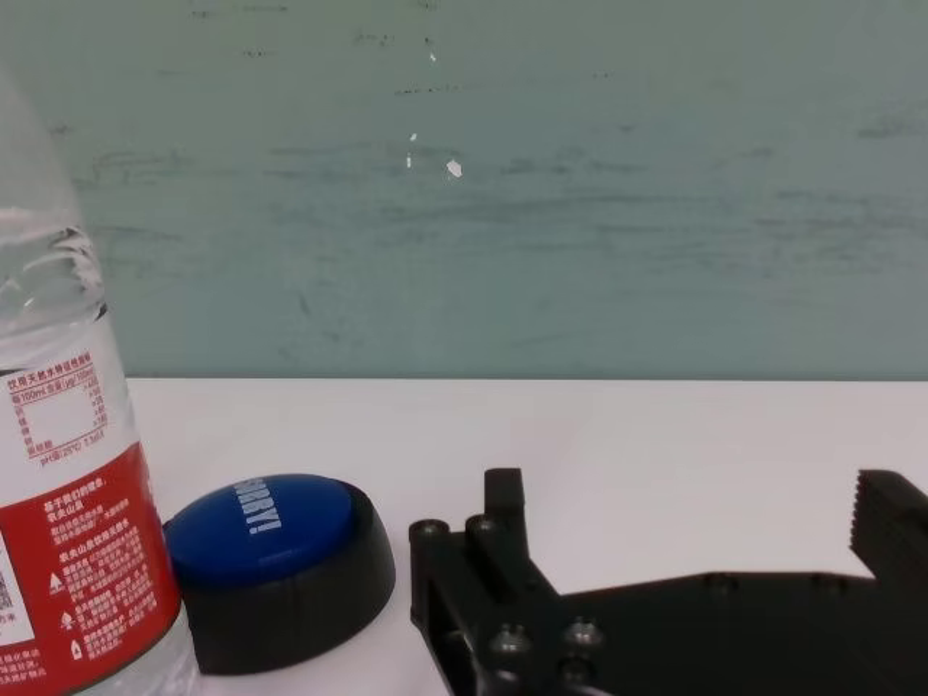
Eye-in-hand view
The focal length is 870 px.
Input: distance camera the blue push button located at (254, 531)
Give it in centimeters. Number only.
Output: 29.2
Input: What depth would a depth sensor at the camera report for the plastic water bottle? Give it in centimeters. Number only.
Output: 22.0
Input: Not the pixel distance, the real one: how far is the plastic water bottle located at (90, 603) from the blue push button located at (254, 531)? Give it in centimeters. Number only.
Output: 7.5
